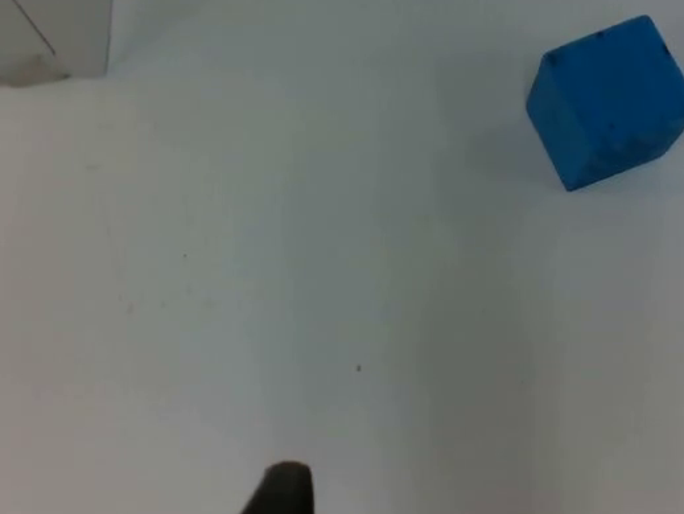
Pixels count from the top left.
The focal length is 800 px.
Q1. Which one is farther, camera-wise: the blue block at <613, 101> or the spot at <307, 83>?
A1. The spot at <307, 83>

Q2. Which one is farther, camera-wise: the spot at <174, 473> or the spot at <394, 31>?
A2. The spot at <394, 31>

Q3. Guess how far the spot at <12, 324> is from the lens.
A3. Approximately 39 cm

Q4. Estimate depth: the spot at <582, 82>.
A4. Approximately 35 cm

Q5. what depth is the spot at <367, 424> at
A5. Approximately 36 cm

Q6. Find the depth of the spot at <163, 249>.
A6. Approximately 39 cm

